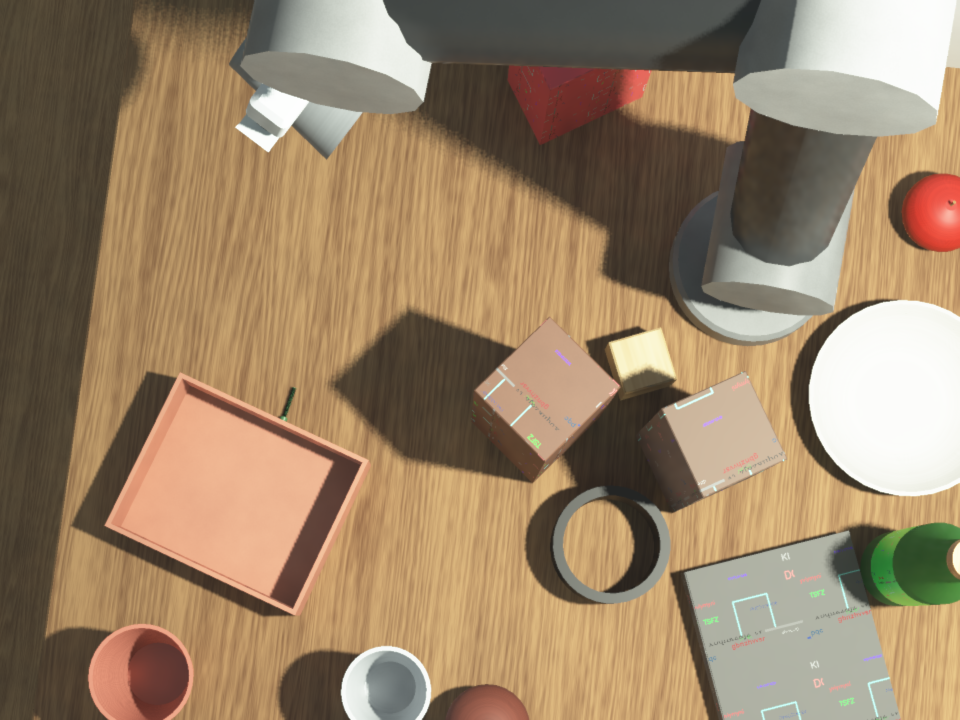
Q: distance from camera to the box located at (710,442)?
A: ~1.36 meters.
Q: From this vantage point, how far off is the bowl located at (892,397)?
A: ~1.56 meters.
Q: Which object, the spot at (38,228) or the block located at (640,363), has more distance to the camera?
A: The spot at (38,228).
Q: Distance between the box located at (710,442) and the bowl located at (892,397) please
A: ~0.26 meters.
